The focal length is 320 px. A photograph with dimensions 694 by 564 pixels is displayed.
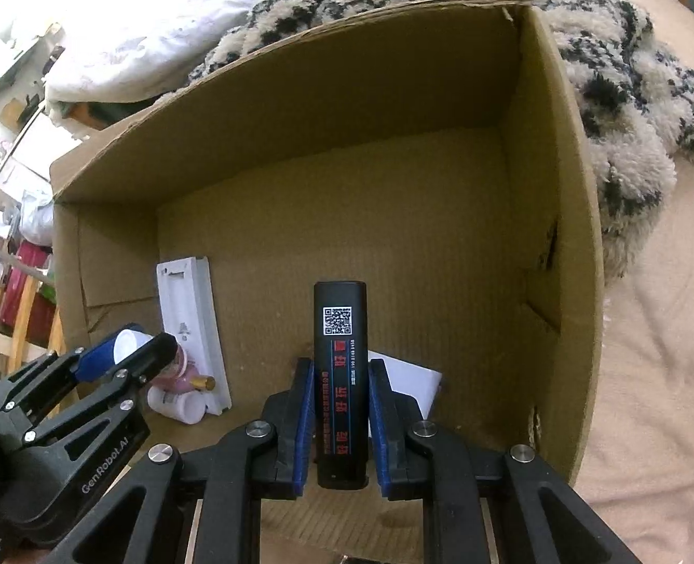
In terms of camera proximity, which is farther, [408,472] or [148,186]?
[148,186]

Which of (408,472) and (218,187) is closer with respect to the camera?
(408,472)

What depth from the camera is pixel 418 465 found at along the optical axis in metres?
0.067

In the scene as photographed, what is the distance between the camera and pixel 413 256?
6.76 inches

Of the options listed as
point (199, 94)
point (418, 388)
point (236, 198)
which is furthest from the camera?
point (236, 198)

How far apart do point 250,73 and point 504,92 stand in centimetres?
10.4

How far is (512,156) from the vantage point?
0.132 meters

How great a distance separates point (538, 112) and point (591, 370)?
0.082 meters

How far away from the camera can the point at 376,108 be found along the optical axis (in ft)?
0.433

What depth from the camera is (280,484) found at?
0.201ft

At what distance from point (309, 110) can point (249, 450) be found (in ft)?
0.439

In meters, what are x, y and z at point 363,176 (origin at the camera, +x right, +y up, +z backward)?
(0.010, 0.061, -0.176)

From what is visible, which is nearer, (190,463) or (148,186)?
(190,463)

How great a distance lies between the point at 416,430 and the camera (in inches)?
2.97

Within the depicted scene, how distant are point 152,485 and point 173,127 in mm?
139

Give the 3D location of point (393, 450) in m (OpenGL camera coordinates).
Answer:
(0.011, -0.041, -0.071)

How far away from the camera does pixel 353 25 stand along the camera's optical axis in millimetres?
74

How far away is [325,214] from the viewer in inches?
7.35

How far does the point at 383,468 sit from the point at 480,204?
0.451 ft

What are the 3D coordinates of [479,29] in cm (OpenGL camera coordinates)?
(4.2, 8.0, -7.1)

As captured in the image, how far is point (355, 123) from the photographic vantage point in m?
0.148

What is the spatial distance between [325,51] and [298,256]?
127 millimetres

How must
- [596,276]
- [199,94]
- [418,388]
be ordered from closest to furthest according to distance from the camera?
[596,276], [199,94], [418,388]
